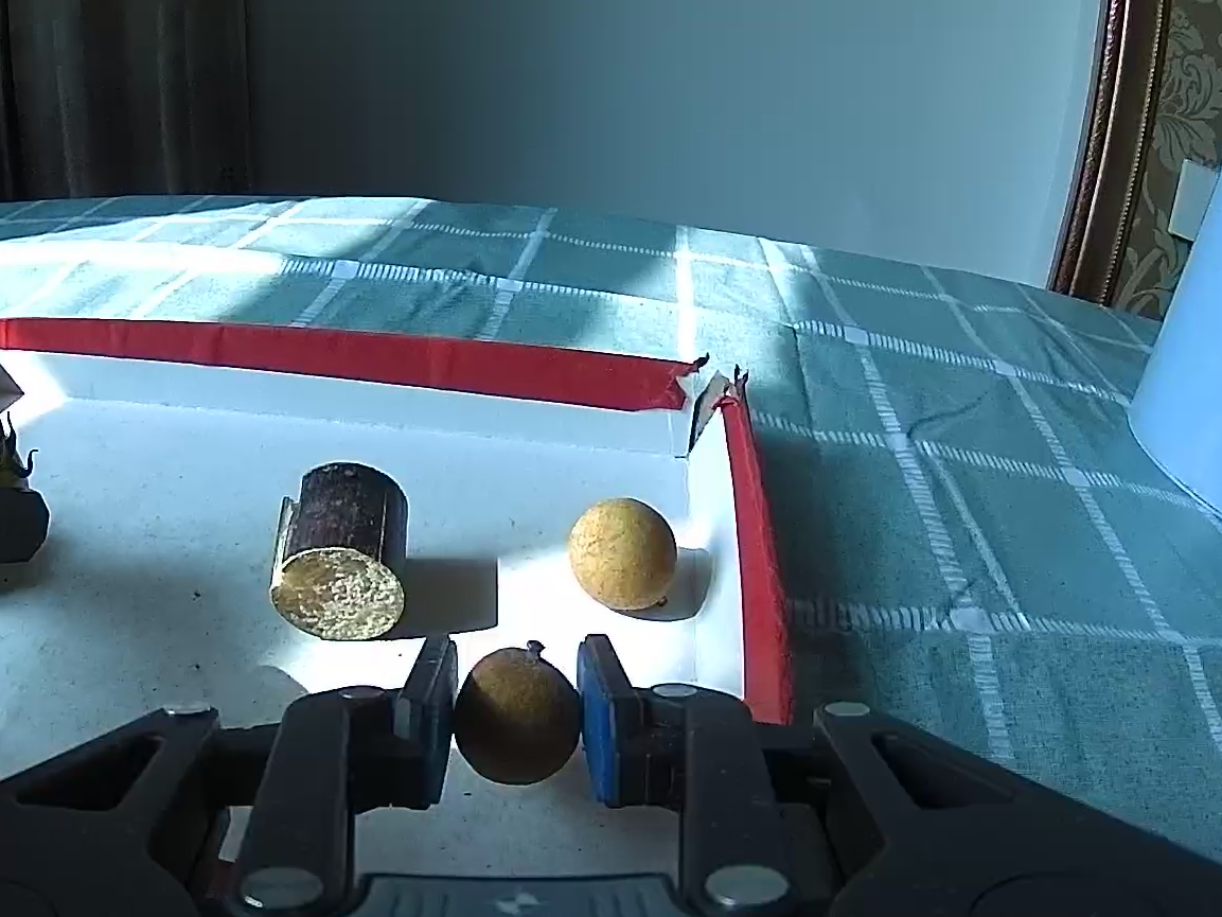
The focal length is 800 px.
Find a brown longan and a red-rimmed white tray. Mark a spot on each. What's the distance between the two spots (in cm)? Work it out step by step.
Brown longan: at (517, 716), depth ≈ 12.5 cm
Red-rimmed white tray: at (334, 348), depth ≈ 27.8 cm
Difference in the image plane ≈ 10.5 cm
Depth difference = 27.8 − 12.5 = 15.3 cm
Straight-line distance = √(difference in the image plane² + depth difference²) = √(10.5² + 15.3²) = 18.6 cm
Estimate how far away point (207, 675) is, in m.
0.188
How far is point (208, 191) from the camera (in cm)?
121.6
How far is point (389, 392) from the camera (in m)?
0.280
